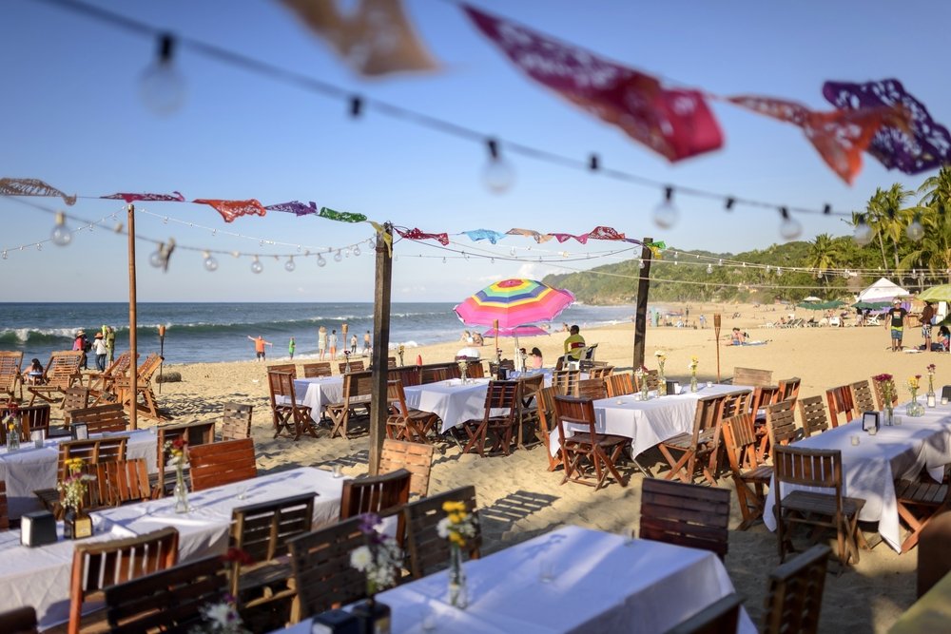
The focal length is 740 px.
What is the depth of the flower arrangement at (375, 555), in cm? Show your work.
Opposite edges: (372, 513), (372, 596)
Real span ~ 30.6 cm
Apparent span = 596 - 513 = 83 px
Distance = focal length * real span / apparent span = 740 * 30.6 / 83 = 272.8 cm
